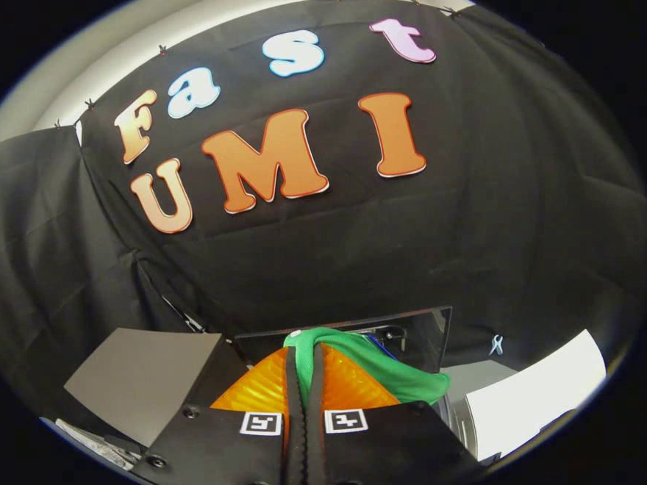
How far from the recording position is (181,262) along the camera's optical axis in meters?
0.900

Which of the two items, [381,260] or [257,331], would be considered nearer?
[381,260]

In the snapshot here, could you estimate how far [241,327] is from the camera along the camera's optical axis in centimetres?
104.3

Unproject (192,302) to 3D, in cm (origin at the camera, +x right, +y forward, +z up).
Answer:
(-64.3, 101.4, -34.4)

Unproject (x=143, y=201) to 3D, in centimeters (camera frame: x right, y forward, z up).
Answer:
(-77.6, 79.2, 20.9)

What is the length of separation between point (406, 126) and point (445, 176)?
0.230m

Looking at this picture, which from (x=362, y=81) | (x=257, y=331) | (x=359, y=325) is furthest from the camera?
(x=257, y=331)

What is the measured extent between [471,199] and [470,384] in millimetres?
974

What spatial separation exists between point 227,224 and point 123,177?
63.1cm

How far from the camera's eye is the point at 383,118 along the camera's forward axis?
0.647 meters

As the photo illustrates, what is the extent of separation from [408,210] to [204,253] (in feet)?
2.581

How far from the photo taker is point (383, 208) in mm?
753

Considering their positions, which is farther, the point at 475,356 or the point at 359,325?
the point at 475,356

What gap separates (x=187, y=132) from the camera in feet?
2.243

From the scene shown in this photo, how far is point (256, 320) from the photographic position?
982 mm

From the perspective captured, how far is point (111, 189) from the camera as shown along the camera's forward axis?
0.755 meters

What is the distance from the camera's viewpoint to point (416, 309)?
87.9 centimetres
